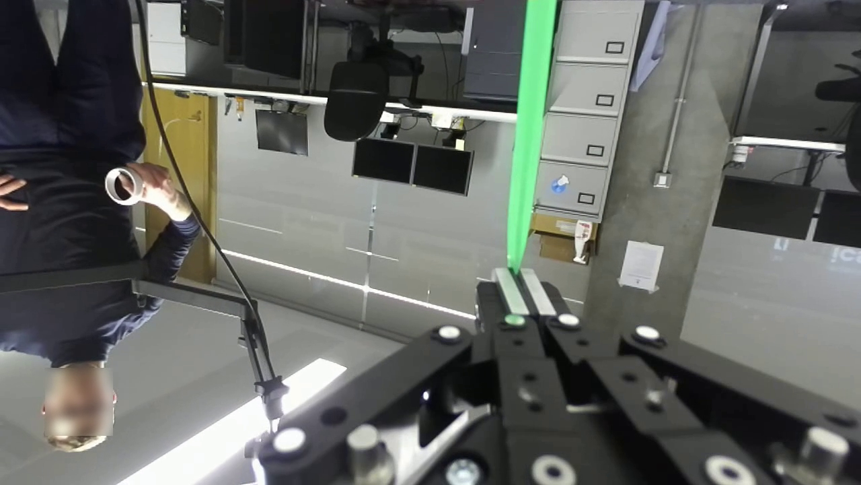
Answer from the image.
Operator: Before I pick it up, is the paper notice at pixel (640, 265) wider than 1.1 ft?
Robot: no
